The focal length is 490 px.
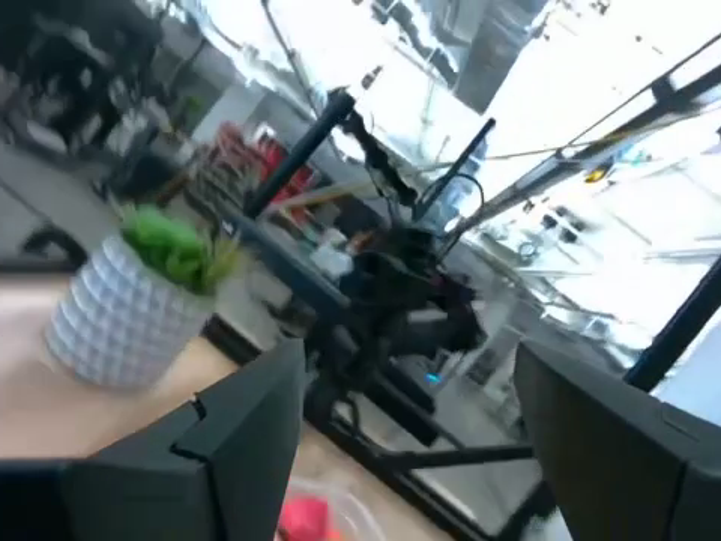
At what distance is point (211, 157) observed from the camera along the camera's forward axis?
15.483 ft

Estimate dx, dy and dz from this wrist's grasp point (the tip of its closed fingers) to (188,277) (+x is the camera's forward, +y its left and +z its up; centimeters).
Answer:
(43.9, 20.5, 1.3)

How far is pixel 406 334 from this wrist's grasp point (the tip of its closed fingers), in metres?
0.650

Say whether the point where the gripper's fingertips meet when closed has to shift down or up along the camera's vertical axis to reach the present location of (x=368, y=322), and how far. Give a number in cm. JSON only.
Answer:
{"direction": "down", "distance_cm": 6.0}

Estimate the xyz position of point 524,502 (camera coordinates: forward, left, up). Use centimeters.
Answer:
(76.9, -26.4, -37.3)

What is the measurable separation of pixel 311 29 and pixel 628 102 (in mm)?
3151

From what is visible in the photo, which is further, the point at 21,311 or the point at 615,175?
the point at 615,175

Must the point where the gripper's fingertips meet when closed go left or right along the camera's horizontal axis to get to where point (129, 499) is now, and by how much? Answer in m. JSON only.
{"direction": "left", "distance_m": 0.031}

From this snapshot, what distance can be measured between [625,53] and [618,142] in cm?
77.5

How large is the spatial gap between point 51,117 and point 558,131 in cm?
458.9

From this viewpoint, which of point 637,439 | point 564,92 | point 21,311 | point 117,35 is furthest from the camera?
point 117,35

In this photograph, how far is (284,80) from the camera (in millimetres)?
4808

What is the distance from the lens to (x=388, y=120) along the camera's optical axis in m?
4.868

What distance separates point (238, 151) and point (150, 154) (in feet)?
2.691

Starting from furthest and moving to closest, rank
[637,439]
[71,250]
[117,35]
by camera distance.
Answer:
[117,35]
[71,250]
[637,439]

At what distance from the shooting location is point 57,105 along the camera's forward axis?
445.0 cm

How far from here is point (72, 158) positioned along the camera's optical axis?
4.483 m

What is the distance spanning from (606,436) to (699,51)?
2806 mm

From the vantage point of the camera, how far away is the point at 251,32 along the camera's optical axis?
186.90 inches

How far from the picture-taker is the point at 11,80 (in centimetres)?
432.8

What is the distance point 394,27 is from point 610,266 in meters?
3.094

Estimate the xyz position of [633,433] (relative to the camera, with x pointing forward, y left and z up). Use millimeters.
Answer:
(66, -38, -23)

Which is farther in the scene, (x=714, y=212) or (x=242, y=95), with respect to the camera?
(x=242, y=95)

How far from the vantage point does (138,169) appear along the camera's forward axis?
466.4 centimetres

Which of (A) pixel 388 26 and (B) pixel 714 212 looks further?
(A) pixel 388 26

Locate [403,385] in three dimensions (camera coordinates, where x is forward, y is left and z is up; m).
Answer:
(1.139, -0.101, -0.270)

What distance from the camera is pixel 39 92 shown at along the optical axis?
4.394 m
